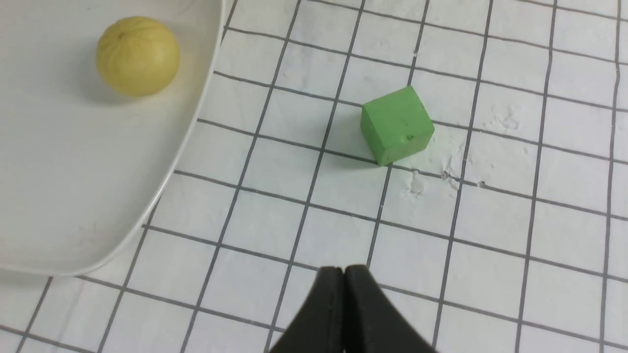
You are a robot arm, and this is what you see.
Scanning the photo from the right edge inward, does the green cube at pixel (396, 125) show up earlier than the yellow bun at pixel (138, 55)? yes
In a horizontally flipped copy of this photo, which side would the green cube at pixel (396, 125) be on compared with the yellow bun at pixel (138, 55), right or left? left
